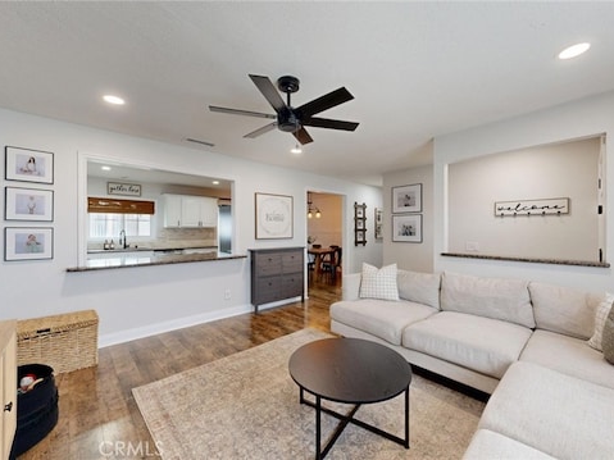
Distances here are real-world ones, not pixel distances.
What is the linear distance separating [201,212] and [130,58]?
17.4ft

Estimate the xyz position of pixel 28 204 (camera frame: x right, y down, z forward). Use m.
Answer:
(-2.68, -0.25, 2.82)

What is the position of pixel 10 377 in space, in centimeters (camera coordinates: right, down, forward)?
(-151, 76, 149)

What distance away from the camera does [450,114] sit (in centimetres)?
275

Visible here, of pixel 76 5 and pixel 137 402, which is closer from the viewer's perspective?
pixel 76 5

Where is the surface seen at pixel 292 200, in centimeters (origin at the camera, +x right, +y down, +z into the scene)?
(-24, -53, 513)

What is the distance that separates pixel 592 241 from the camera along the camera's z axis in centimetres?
340

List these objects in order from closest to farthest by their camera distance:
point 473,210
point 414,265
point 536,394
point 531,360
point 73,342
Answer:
point 536,394 → point 531,360 → point 73,342 → point 473,210 → point 414,265

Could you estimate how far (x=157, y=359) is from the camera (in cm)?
285

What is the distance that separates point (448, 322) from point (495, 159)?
2.92 metres

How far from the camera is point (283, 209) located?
16.3 ft

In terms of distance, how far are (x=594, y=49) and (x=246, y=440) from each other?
10.7ft

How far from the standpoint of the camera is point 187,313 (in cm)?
387

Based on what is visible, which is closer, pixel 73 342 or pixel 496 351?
pixel 496 351

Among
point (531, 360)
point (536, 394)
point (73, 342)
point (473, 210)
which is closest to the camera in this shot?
point (536, 394)

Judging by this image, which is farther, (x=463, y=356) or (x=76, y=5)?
(x=463, y=356)

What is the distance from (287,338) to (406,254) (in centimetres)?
307

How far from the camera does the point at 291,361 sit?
1868 millimetres

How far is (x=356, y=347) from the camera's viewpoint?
2061mm

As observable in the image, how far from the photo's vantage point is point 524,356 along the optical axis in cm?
188

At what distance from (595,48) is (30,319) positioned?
16.2 ft

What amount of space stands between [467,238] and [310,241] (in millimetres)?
4798

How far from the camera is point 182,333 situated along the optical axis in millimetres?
3544
